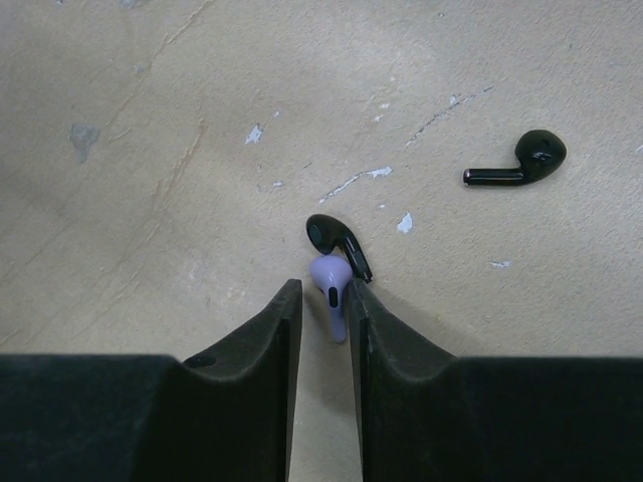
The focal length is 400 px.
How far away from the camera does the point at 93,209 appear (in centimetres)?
18.0

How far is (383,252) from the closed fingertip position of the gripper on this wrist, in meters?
0.026

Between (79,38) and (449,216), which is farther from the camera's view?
(79,38)

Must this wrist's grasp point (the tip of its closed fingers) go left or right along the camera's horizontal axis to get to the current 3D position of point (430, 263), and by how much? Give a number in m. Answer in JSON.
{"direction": "right", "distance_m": 0.039}

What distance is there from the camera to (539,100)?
0.138 meters

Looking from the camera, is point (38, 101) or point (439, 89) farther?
point (38, 101)

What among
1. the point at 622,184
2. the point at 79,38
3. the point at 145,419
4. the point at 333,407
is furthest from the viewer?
the point at 79,38

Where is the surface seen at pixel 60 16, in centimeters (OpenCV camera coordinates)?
(-12.5, -10.8, 18.3)

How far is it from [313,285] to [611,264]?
4.17 inches

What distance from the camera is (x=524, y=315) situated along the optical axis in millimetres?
140

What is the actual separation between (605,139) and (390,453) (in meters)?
0.130

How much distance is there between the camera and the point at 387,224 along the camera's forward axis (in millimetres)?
151

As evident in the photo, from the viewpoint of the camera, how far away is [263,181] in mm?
162

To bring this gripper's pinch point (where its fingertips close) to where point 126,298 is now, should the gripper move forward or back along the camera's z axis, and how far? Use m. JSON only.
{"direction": "forward", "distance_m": 0.028}

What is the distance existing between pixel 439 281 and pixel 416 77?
0.077 metres

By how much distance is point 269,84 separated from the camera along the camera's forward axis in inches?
6.31

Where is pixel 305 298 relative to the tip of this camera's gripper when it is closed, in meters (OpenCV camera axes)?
(-0.008, 0.005, 0.009)

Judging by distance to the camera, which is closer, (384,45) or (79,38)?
(384,45)

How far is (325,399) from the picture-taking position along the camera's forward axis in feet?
0.516

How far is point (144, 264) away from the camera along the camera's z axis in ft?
0.573

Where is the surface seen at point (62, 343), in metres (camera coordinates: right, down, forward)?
(-0.126, 0.047, 0.186)

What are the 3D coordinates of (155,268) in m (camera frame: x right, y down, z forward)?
(-0.076, 0.010, 0.174)

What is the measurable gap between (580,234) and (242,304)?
13.0 centimetres

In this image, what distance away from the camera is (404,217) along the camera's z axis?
149 millimetres

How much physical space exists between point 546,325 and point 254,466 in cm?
11.5

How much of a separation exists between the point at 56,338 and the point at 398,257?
166 mm

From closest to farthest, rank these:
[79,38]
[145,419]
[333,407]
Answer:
[145,419] → [333,407] → [79,38]
